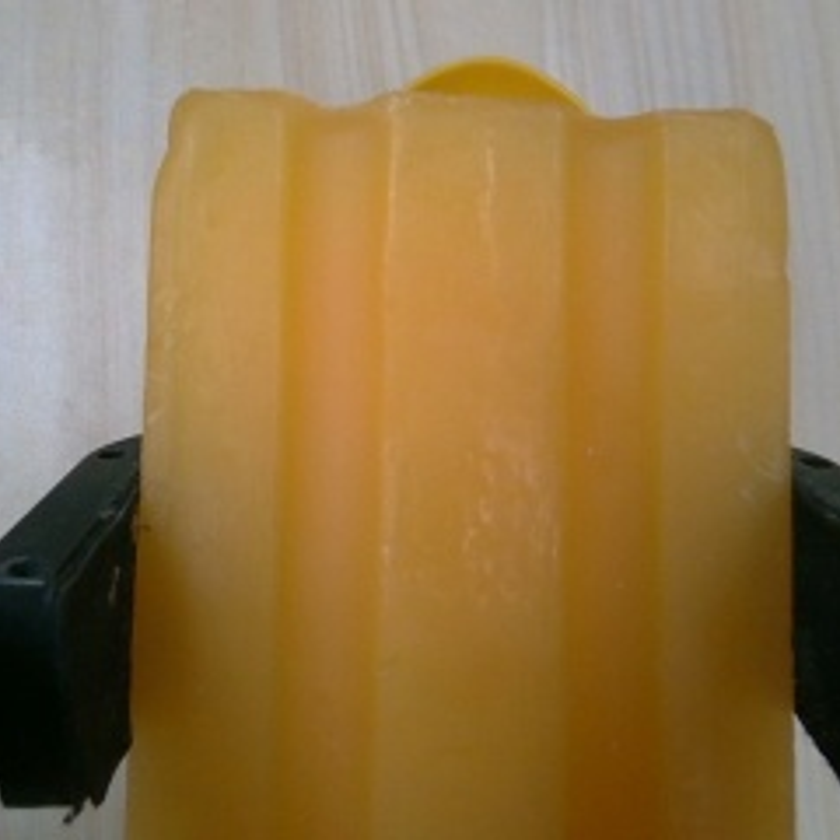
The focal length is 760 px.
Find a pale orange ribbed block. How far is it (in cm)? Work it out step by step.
Location: (474, 316)
Opposite edges: (145, 449), (789, 449)
Span in the image = 789 - 145 = 644 px
Real span ~ 6.5 cm
Depth = focal length * real span / span in the image = 760 * 6.5 / 644 = 7.7 cm
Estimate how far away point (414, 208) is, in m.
0.074
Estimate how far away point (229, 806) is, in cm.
7.4
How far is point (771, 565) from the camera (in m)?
0.076
